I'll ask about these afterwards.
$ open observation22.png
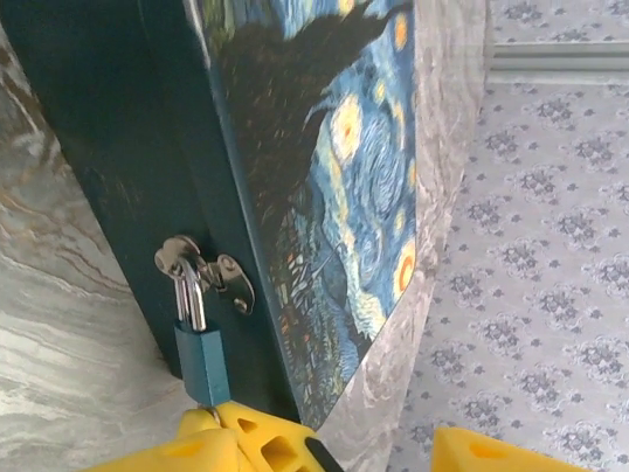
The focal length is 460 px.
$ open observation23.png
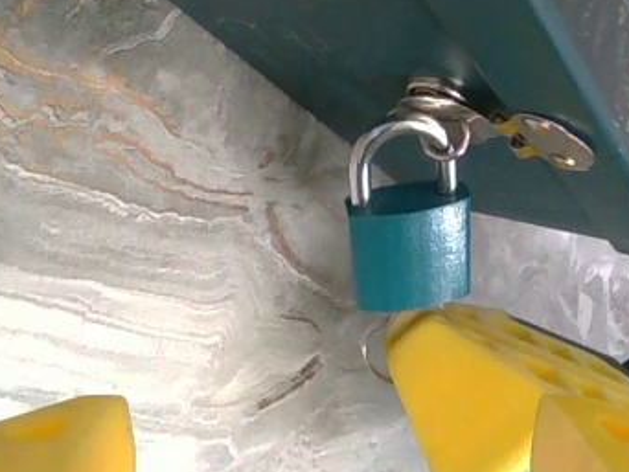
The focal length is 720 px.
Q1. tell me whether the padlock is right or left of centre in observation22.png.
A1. left

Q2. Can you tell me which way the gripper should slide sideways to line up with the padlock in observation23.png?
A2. right

